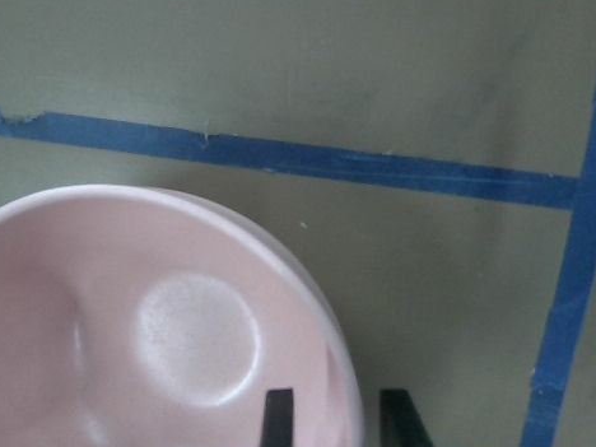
* **distance camera to the point at (406, 78):** 17.4 cm.
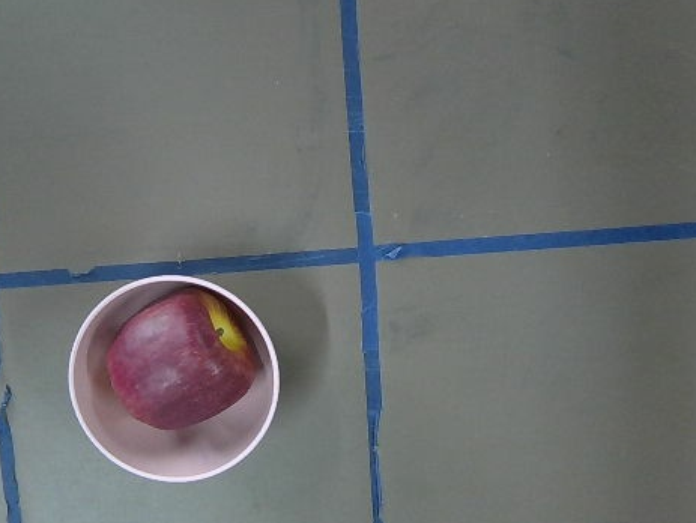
* **distance camera to the point at (206, 164):** 43.4 cm.
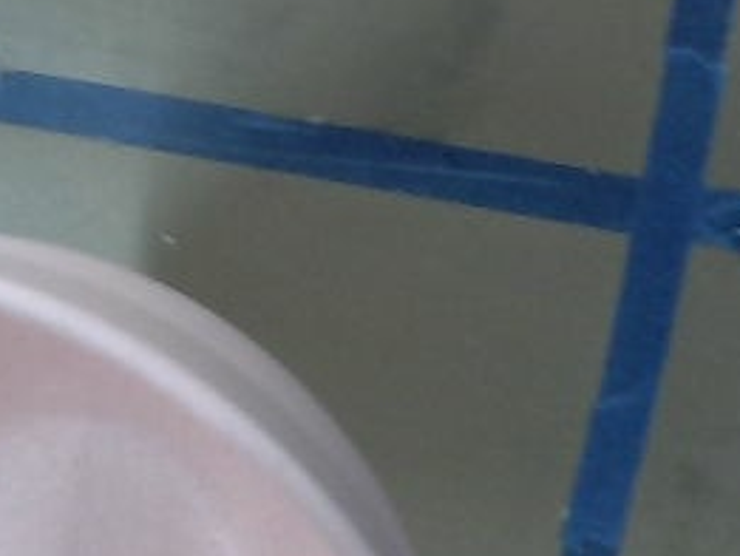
* **distance camera to the point at (537, 353):** 23.1 cm.
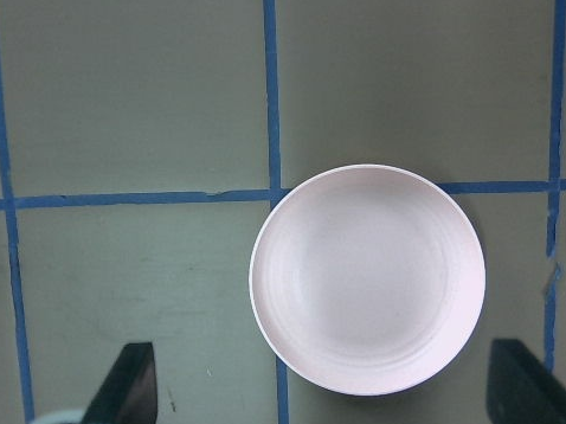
* **distance camera to the point at (159, 59):** 47.8 cm.
